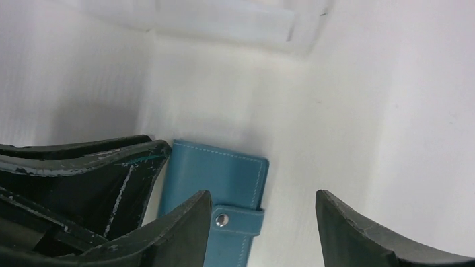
> Distance from the jaw tips to the card holder located at (224, 171) along the approach axis?
5.5 cm
> How far across, left or right, is the card holder located at (224, 171) from the jaws?
Left by 3.0 cm
